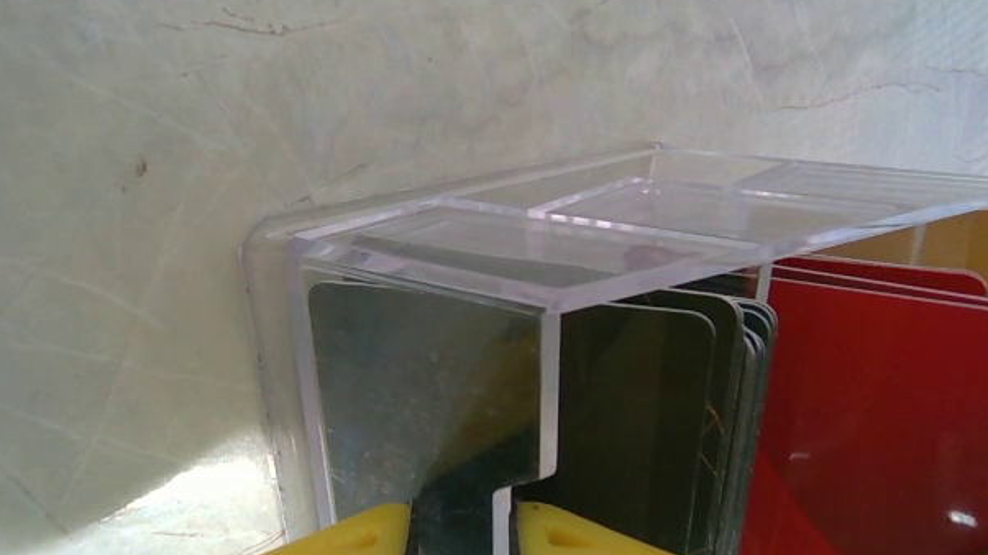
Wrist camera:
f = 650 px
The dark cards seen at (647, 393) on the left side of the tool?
no

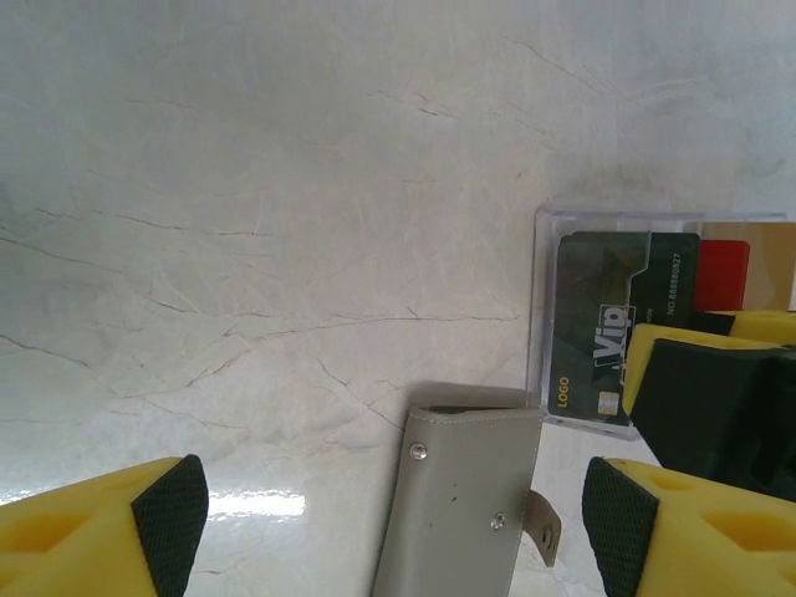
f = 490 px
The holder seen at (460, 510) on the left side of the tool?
no

